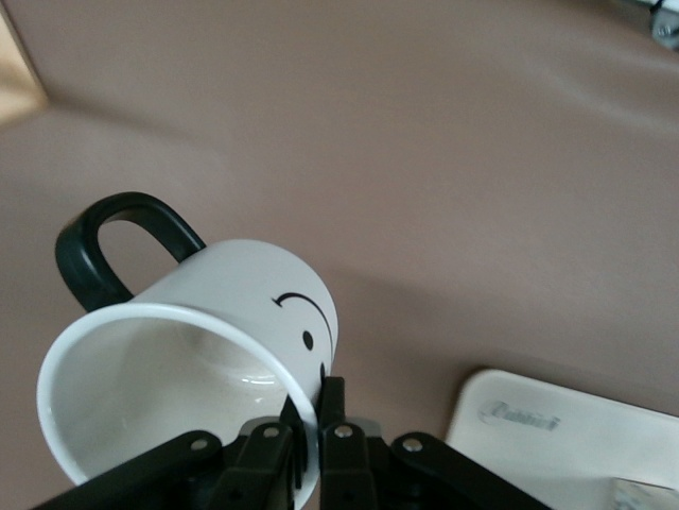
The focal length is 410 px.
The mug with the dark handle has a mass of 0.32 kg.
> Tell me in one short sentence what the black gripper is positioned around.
The black gripper is at the rim of the white mug, with one finger inside it and one outside.
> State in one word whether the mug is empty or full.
Empty
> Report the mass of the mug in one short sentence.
The mug has a mass of 0.32 kg.
> Give the 3D distance separating the spot at pixel x=285, y=303 and the cup seen at x=196, y=356.
8.6 cm
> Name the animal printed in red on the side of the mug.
No red animal; it's a black face-like drawing.
